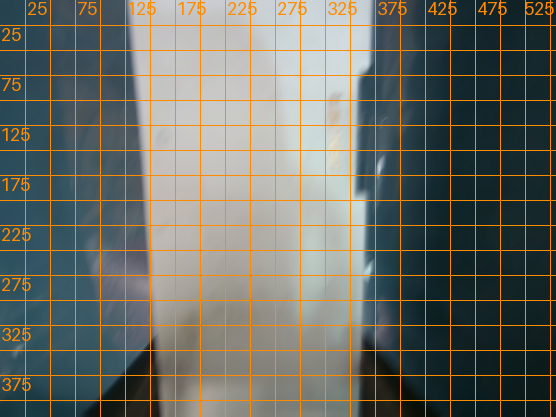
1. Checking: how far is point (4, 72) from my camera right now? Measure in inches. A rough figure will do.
4 in
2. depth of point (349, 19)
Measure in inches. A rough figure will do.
2 in
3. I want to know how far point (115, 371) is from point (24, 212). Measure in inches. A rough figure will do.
4 in
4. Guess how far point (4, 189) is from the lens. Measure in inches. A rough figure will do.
4 in
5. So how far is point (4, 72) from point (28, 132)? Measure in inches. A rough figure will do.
1 in
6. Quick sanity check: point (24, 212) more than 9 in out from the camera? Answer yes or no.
no
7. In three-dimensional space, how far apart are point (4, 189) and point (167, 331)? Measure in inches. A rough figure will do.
5 in
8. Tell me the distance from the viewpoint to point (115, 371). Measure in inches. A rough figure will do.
5 in
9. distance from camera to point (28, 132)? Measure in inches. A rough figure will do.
4 in
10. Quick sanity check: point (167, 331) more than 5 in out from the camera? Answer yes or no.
no
